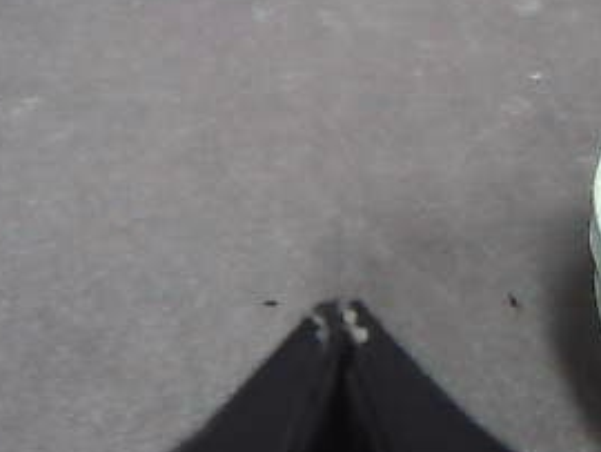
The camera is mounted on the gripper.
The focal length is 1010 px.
Between the spot at pixel [161, 179] and the spot at pixel [74, 16], which is nearer the lens? spot at pixel [161, 179]
Which has more distance from the camera: the spot at pixel [497, 395] or the spot at pixel [259, 130]? spot at pixel [259, 130]
From this vantage point, how far off is the spot at pixel [114, 330]? [centimeters] Roughly is fine. Digits only. 30
